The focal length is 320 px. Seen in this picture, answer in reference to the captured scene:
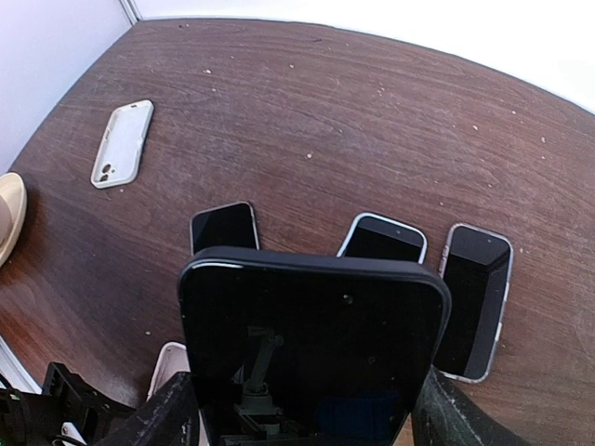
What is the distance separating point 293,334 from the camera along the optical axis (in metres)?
0.077

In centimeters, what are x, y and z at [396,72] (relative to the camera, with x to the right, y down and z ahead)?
(13.9, -21.8, 41.6)

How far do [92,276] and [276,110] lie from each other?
319mm

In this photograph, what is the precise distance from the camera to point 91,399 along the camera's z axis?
17.2 cm

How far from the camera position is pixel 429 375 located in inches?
3.26

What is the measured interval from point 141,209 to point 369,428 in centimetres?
35.7

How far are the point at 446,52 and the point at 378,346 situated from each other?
52.4 centimetres

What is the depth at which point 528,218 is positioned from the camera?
0.985ft

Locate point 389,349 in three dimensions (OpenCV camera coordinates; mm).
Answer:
(23, 34, 77)

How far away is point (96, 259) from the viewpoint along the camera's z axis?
0.332 meters

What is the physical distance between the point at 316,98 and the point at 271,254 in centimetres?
37.2

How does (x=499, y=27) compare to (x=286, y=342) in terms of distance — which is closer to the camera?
(x=286, y=342)

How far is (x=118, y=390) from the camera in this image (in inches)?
10.35

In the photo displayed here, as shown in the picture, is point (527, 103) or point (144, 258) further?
point (527, 103)

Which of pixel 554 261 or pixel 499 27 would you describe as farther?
pixel 499 27

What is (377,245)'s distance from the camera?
0.295 meters

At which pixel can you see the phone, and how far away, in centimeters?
(311, 339), 7.7 centimeters

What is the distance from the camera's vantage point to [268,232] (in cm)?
32.6
